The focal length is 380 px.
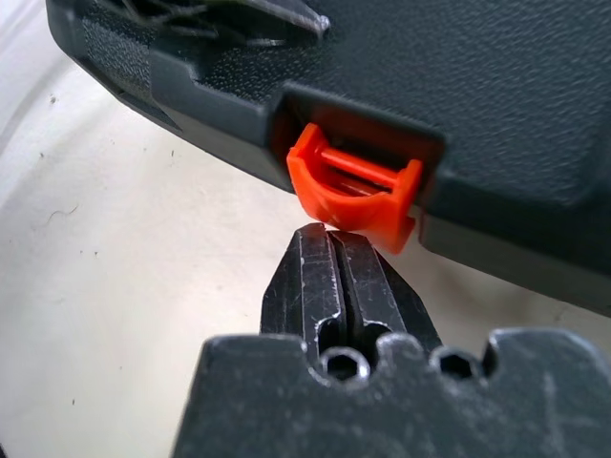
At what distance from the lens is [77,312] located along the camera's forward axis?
15.3 cm

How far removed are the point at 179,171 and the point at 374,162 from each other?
0.10 m

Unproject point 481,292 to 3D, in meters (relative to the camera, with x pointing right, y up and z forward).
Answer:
(0.051, -0.018, 0.106)

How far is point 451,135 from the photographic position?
0.06 metres

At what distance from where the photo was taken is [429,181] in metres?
0.07

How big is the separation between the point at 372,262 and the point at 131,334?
0.357 feet

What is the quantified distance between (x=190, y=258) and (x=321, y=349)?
92mm

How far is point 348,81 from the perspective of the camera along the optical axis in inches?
2.78

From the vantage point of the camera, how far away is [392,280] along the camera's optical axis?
7.2 centimetres

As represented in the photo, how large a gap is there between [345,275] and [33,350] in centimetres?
15.2

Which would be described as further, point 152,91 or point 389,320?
point 152,91

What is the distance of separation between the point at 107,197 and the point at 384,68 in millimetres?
138

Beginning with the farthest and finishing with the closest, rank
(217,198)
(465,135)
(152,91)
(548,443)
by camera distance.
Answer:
(217,198) → (152,91) → (465,135) → (548,443)

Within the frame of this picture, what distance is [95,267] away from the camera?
156 mm

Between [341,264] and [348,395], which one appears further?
[341,264]

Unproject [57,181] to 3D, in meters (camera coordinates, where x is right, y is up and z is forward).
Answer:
(-0.115, 0.022, 0.175)

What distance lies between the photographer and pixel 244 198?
0.14 metres

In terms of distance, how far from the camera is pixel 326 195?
0.251 ft

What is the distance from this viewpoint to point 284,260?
78 millimetres

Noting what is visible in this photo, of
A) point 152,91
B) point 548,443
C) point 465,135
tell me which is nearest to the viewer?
point 548,443

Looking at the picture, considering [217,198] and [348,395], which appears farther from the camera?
[217,198]

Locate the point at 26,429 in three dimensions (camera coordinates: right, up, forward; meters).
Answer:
(-0.109, -0.080, 0.147)

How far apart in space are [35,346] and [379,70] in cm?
17.2
